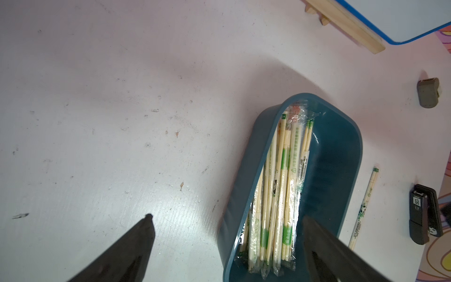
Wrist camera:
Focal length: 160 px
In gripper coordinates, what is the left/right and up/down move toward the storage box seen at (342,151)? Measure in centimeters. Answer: 18.3 centimeters to the right, then 4.0 centimeters down
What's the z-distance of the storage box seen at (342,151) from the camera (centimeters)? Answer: 24.8 centimeters
